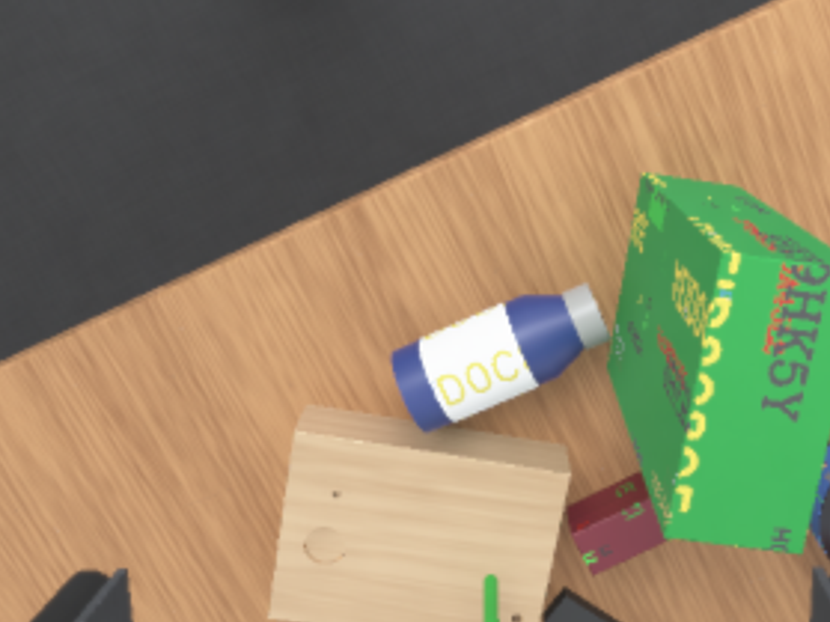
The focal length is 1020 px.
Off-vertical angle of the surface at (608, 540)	89°
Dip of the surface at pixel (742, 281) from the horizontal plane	0°
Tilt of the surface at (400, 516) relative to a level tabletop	0°
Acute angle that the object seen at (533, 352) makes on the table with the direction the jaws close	23°
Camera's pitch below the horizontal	73°
